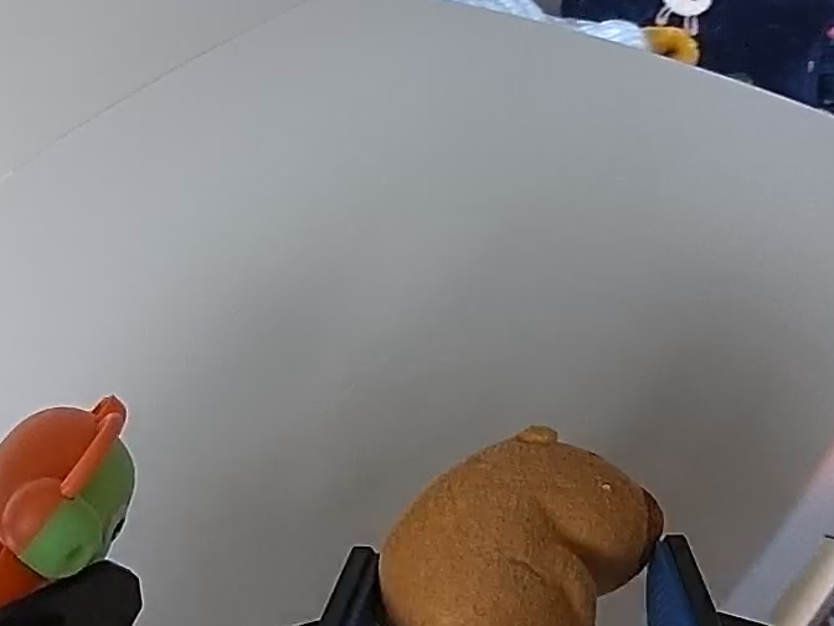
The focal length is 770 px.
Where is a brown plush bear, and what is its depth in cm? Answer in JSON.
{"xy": [500, 562], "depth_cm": 10.2}
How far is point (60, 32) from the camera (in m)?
0.402
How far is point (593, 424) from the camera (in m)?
0.238
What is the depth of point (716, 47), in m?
0.524
